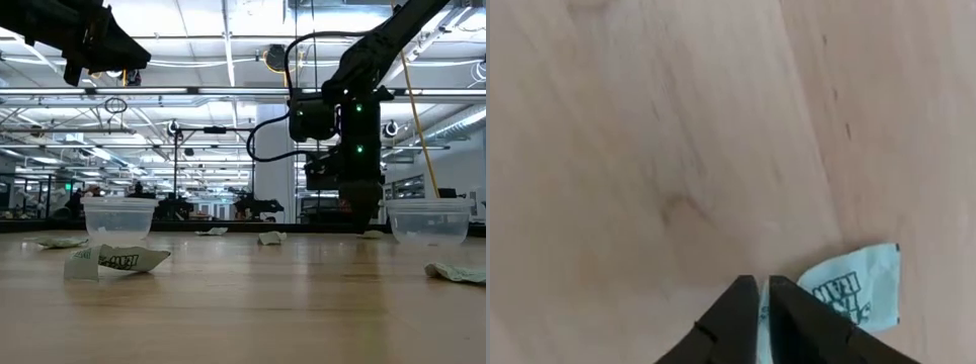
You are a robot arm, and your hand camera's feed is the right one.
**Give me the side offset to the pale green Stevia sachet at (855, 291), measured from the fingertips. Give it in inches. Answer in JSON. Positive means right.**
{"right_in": 1.1}

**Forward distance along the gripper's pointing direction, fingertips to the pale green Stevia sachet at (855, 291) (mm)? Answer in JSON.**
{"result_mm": 9}

